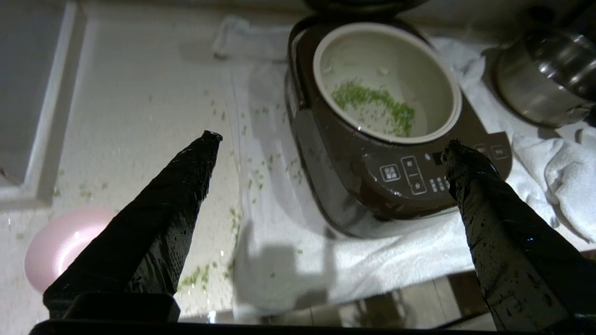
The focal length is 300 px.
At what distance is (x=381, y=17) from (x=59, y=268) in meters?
0.612

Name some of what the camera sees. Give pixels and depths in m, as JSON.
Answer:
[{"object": "pink bowl", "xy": [61, 242], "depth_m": 0.412}, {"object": "cooker", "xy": [372, 186], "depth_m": 0.350}]

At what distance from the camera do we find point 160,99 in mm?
568

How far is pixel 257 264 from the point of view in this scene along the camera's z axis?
18.36 inches

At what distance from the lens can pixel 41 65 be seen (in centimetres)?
47.3

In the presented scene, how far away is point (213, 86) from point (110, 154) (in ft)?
0.740

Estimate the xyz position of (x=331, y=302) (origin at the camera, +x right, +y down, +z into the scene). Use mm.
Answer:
(50, 211, 477)

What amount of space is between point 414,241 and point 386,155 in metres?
0.248

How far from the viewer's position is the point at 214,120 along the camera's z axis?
1.873ft

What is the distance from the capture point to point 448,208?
14.34 inches

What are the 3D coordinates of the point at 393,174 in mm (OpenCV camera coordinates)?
(109, 8, 353)

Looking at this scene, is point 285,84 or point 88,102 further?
point 285,84

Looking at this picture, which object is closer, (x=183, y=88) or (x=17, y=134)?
(x=17, y=134)

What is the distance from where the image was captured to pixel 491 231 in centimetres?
9.1

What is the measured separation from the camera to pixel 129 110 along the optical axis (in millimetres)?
541

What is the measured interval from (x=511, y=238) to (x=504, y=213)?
1.0 centimetres

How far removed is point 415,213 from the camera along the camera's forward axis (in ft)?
1.189

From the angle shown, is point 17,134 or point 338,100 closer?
point 17,134
